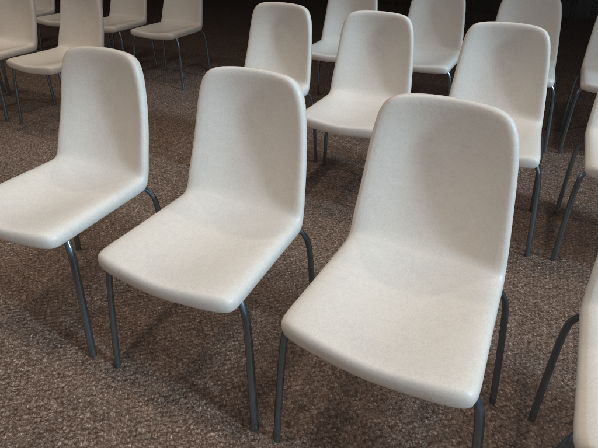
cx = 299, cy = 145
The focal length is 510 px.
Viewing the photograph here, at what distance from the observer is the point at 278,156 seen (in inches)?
63.4

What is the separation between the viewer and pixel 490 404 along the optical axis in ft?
5.00

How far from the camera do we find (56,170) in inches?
74.5

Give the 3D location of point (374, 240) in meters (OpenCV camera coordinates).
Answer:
(0.22, 0.27, 1.47)

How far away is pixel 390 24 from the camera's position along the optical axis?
8.49 feet

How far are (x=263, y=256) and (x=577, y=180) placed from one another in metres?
1.36

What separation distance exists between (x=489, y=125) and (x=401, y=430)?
2.93ft

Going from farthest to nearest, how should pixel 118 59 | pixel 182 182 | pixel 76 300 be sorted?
pixel 182 182
pixel 76 300
pixel 118 59

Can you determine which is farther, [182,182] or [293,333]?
[182,182]

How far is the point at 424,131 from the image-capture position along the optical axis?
1.39 m

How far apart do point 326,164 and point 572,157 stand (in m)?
1.28

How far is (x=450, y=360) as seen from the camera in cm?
107

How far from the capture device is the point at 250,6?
8.50 m

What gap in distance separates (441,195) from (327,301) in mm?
438

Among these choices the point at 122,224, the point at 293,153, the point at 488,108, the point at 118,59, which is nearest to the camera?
the point at 488,108

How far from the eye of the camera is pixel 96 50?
182cm

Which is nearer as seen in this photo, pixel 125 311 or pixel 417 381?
pixel 417 381

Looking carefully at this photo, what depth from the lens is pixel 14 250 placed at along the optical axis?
2213 mm

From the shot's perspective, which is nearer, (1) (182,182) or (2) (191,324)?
(2) (191,324)

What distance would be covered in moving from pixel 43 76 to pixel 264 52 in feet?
8.89

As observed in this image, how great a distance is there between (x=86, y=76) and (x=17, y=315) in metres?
0.90

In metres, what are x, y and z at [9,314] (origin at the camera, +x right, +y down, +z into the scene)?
(-1.05, 0.62, 1.85)

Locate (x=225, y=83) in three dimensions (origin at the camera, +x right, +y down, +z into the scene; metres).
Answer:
(-0.23, -0.19, 1.62)
